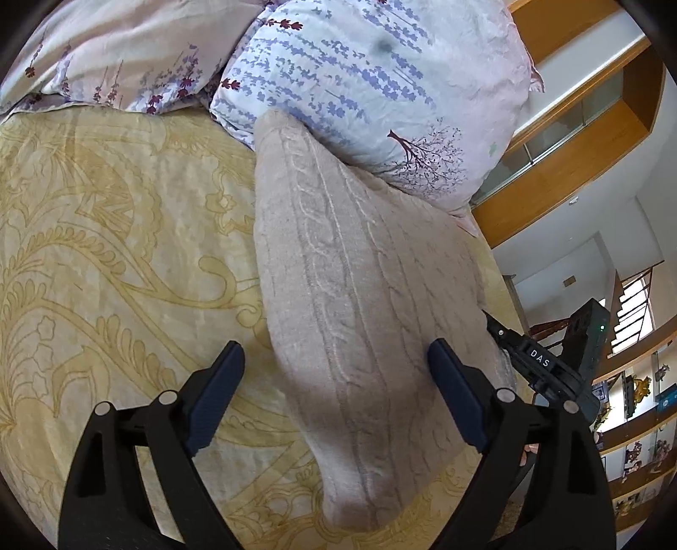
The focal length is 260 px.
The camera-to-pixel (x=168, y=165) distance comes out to 130 mm.
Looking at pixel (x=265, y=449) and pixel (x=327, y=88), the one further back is pixel (x=327, y=88).
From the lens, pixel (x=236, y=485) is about 80 mm away.
